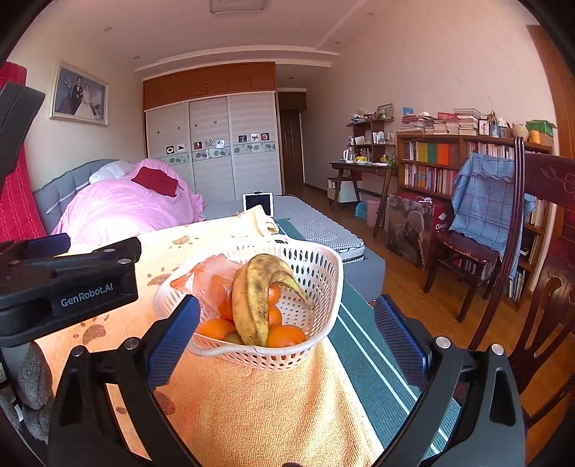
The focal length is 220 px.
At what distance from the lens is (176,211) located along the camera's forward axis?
141.8cm

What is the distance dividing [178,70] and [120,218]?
3.645 metres

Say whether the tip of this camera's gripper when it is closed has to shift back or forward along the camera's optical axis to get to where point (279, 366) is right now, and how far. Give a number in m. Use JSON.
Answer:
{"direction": "forward", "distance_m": 0.022}

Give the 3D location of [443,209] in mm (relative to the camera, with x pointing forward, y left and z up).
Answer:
(1377, -1221, 202)

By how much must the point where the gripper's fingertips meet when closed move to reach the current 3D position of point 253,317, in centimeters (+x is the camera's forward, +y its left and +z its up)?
(3.1, 2.5, -2.6)

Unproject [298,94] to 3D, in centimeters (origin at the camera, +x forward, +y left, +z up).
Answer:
(472.5, -33.8, 353.2)

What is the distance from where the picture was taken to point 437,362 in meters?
0.054

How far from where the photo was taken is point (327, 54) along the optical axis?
2.953m

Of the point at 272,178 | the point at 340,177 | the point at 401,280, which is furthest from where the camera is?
the point at 272,178

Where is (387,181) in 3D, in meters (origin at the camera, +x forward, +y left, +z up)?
(2.086, -1.074, 0.566)

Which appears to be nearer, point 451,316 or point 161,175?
point 451,316

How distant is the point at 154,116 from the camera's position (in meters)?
2.976

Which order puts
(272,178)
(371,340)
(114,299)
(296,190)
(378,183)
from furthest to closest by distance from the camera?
(296,190) > (272,178) > (378,183) > (371,340) > (114,299)

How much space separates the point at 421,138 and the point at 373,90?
126.8 cm

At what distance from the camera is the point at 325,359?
18.3 centimetres

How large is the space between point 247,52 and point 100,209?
3.494 m

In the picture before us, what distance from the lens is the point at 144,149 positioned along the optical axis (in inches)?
120.72

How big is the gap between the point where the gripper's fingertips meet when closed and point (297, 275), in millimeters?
142

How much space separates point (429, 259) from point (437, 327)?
66.7cm

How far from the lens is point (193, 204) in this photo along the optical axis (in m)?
2.033

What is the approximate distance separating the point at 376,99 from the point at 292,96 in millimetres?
3056

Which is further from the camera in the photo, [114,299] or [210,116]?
[210,116]

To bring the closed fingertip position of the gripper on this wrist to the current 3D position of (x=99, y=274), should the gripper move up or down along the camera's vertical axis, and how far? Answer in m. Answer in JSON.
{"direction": "up", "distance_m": 0.018}

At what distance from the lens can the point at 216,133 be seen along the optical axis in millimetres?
3383

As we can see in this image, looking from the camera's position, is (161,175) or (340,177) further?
(340,177)

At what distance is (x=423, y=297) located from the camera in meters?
1.227

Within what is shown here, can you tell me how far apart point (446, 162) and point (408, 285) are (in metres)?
1.114
